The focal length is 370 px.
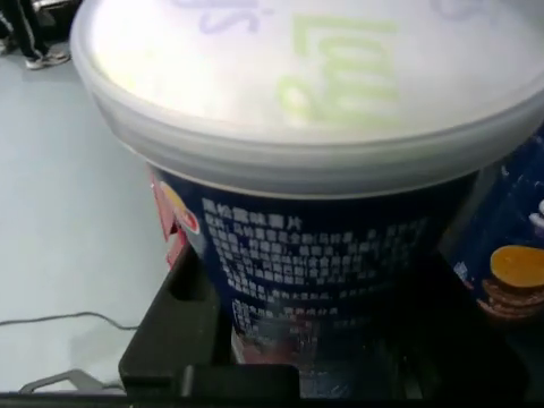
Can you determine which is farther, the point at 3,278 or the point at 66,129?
the point at 66,129

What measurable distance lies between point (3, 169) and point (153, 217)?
0.85m

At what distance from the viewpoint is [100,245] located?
4.511ft

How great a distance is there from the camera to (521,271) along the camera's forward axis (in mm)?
196

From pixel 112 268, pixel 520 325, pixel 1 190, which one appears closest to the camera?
pixel 520 325

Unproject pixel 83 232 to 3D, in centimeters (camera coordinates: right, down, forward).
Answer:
(-73.0, 11.2, 141.8)

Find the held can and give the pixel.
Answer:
[340,227]

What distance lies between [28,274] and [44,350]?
0.31 metres

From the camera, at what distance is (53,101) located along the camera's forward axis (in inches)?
78.76

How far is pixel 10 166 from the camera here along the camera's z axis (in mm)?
1692

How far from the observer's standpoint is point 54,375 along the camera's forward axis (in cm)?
109.3

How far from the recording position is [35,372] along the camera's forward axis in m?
1.11

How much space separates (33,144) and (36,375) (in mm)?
1151

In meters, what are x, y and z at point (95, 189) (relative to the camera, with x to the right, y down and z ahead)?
(-0.747, -0.060, 1.554)

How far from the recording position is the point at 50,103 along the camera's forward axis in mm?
1996

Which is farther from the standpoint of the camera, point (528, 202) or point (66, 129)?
point (66, 129)

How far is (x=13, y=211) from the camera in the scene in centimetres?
151.3

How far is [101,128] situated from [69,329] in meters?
1.01
